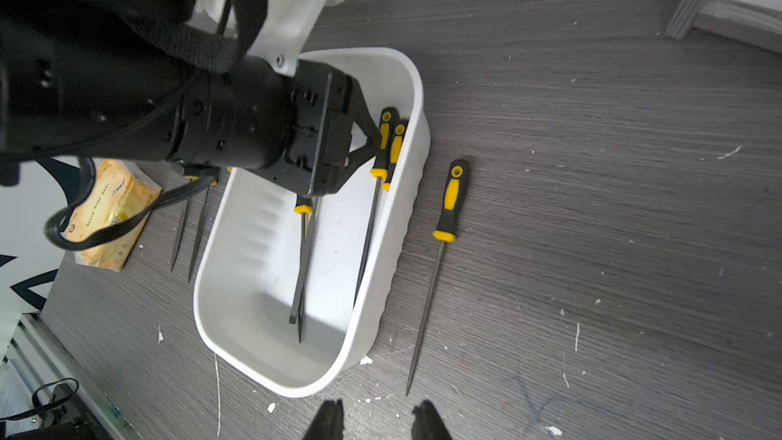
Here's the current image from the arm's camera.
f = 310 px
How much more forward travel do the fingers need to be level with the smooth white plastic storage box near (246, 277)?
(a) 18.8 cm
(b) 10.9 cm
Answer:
a
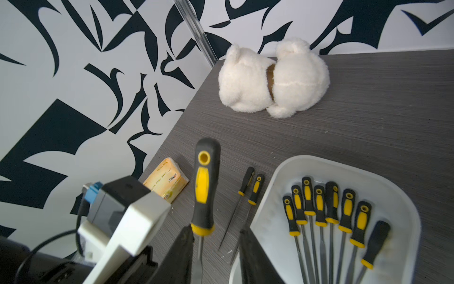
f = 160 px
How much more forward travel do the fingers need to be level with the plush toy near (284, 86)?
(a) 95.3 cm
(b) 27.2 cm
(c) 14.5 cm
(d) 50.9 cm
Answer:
b
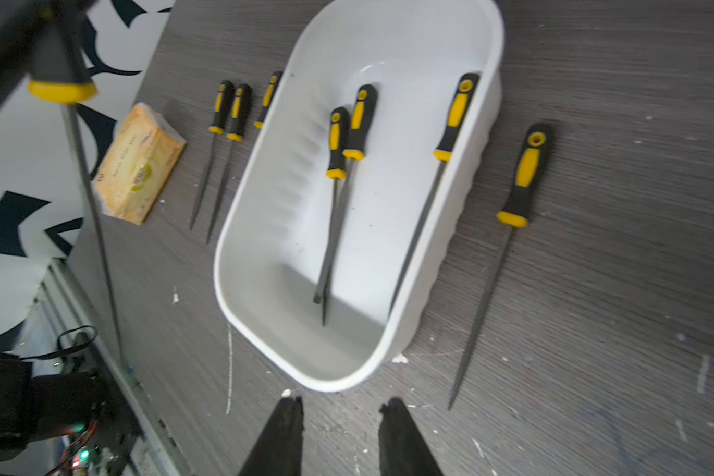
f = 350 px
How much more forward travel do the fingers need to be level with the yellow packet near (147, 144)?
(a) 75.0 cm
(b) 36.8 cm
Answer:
b
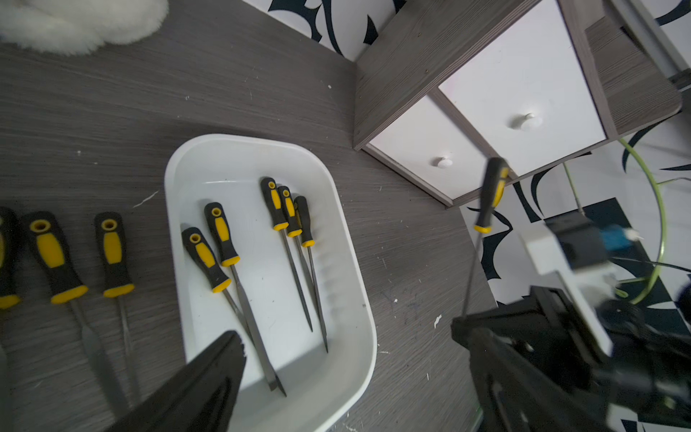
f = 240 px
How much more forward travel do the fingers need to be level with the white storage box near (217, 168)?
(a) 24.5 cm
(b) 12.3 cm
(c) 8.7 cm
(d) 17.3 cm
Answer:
d
